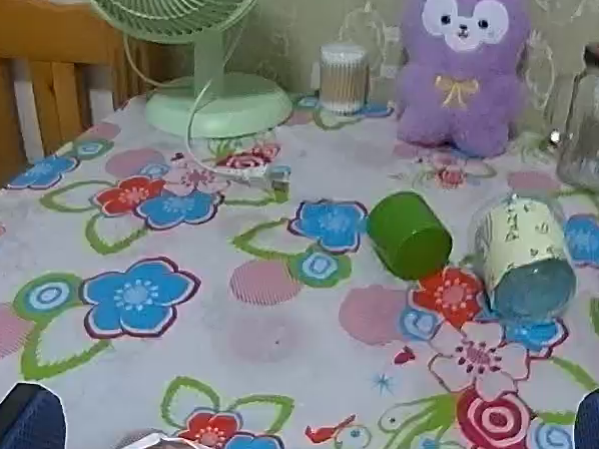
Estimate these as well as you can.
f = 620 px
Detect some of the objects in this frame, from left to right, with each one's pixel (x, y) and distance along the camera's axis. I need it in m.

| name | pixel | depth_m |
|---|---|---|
| cotton swab container | [344, 67] | 0.696 |
| green cup | [410, 240] | 0.424 |

